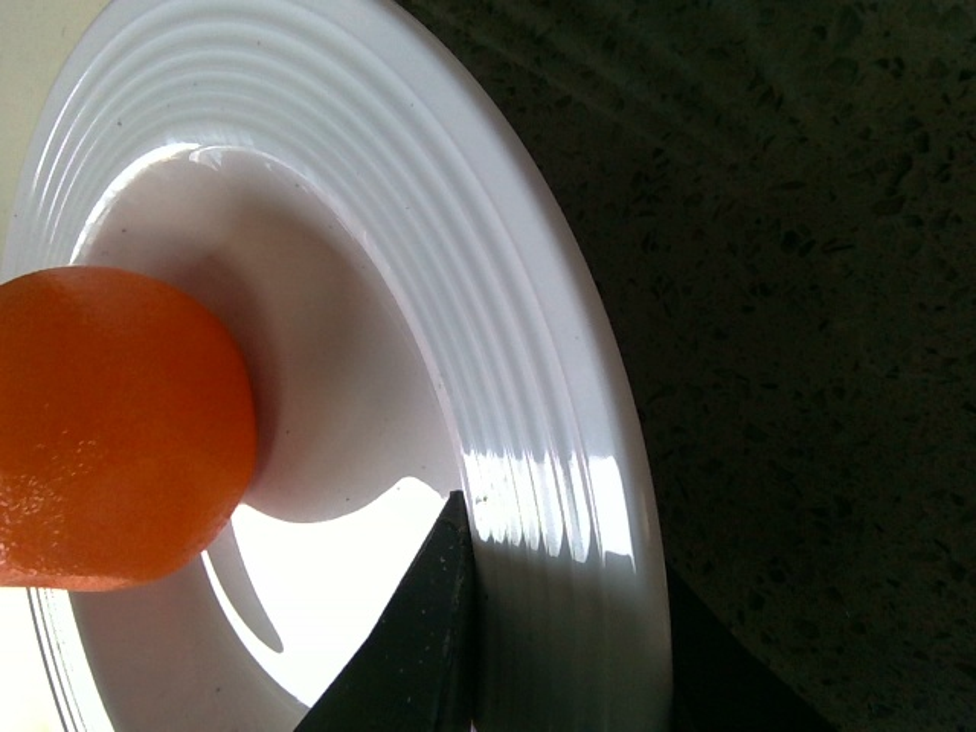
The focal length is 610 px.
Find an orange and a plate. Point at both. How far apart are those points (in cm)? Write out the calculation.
Orange: pixel (130, 433), depth ≈ 11.3 cm
Plate: pixel (296, 160), depth ≈ 9.4 cm
Gap across the image ≈ 5.8 cm
Depth gap = 11.3 − 9.4 = 1.9 cm
Total distance = √(gap across the image² + depth gap²) = √(5.8² + 1.9²) = 6.1 cm
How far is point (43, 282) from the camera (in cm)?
11.7
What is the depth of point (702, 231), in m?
0.10
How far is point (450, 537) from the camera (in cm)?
8.7
